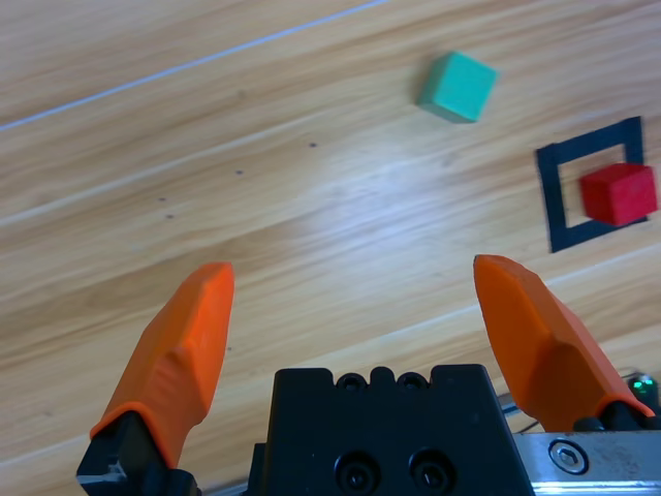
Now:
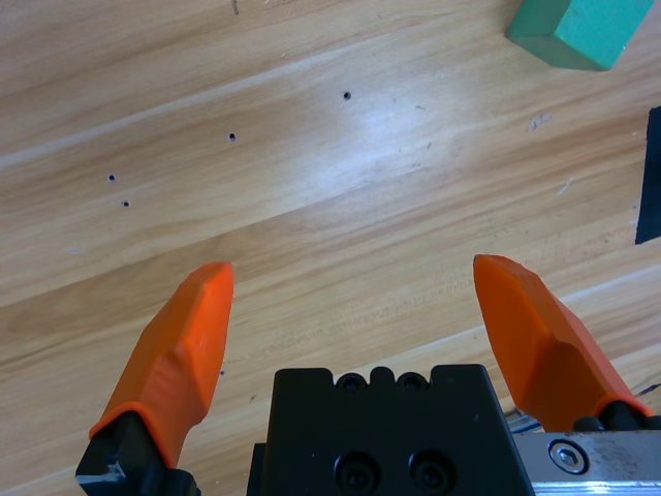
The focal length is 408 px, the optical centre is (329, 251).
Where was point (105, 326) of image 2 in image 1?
[149, 305]
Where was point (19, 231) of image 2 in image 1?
[102, 234]
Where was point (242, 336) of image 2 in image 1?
[245, 318]
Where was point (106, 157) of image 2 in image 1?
[161, 185]
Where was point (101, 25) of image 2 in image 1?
[165, 108]
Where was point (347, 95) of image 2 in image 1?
[314, 145]
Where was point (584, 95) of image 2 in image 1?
[481, 141]
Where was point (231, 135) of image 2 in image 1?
[239, 172]
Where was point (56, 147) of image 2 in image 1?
[131, 179]
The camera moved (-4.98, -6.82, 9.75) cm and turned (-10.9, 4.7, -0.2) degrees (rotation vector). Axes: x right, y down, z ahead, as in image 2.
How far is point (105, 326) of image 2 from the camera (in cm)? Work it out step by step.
Same point in image 1: (149, 305)
Lens distortion: small
Corrected for the turn = (149, 305) rotated by (10.9, -4.7, 0.2) degrees = (109, 227)
Disparity in y = 227 − 326 = -99 px
Pixels from centre = 227 − 251 = -24 px
Depth = (focal length × move down − pixels from centre × move ahead) ÷ disparity = (408 × (-6.82) − (-24) × 9.75) ÷ (-99) = (-2782.56 − (-234)) ÷ (-99) = -2548.56 ÷ (-99) = 25.7 cm
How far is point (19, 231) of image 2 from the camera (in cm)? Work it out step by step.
Same point in image 1: (102, 234)
Lens distortion: small
Corrected for the turn = (102, 234) rotated by (10.9, -4.7, 0.2) degrees = (49, 151)
Disparity in y = 151 − 231 = -80 px
Pixels from centre = 151 − 251 = -100 px
Depth = (focal length × move down − pixels from centre × move ahead) ÷ disparity = (408 × (-6.82) − (-100) × 9.75) ÷ (-80) = (-2782.56 − (-975)) ÷ (-80) = -1807.56 ÷ (-80) = 22.6 cm
